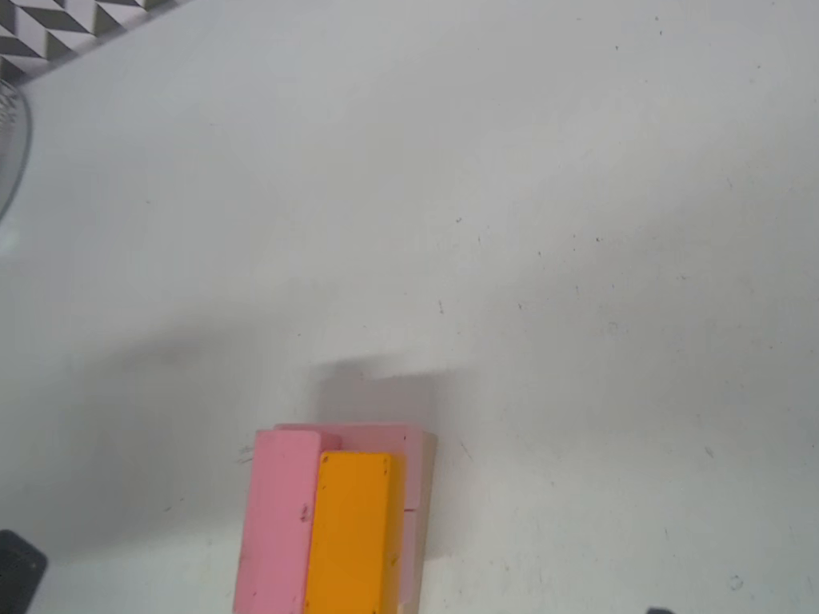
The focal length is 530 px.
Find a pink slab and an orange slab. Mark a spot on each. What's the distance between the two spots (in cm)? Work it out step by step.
Pink slab: at (284, 469), depth ≈ 18.9 cm
Orange slab: at (358, 503), depth ≈ 17.6 cm
Offset in the image plane ≈ 2.9 cm
Depth offset = 18.9 - 17.6 = 1.3 cm
Distance = sqrt(offset in the image plane^2 + depth offset^2) = sqrt(2.9^2 + 1.3^2) = 3.2 cm
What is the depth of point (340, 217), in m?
0.256
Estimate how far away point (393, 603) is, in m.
0.177
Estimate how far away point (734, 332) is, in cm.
18.8
